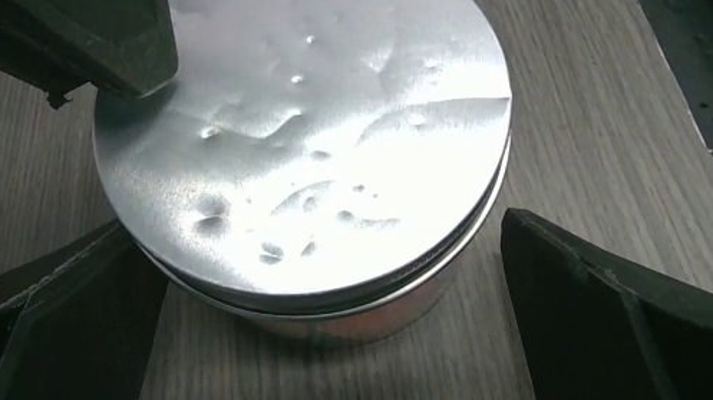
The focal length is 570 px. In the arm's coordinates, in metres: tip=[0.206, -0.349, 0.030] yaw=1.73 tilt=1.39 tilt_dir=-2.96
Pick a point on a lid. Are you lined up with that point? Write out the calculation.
Lid: pixel (324, 136)
Going straight down, the gripper lands at: (337, 219)
Gap right in the image ≈ 0.004 m
Gap up in the image ≈ -0.004 m
Image right, in the arm's axes = (cos(yaw), sin(yaw)) = (cos(1.73), sin(1.73)) = (-0.159, 0.987)
Image up, in the arm's axes = (-sin(yaw), cos(yaw)) = (-0.987, -0.159)
Move = gap right × image right + gap up × image up = 0.004 × (-0.159, 0.987) + (-0.004) × (-0.987, -0.159) = (0.003, 0.005) m
New position = tip + move = (0.206, -0.349) + (0.003, 0.005) = (0.209, -0.344) m
Length of the move = √(0.003² + 0.005²) = 0.006 m
Lined up (within 0.02 m)? 0.006 < 0.02, so yes
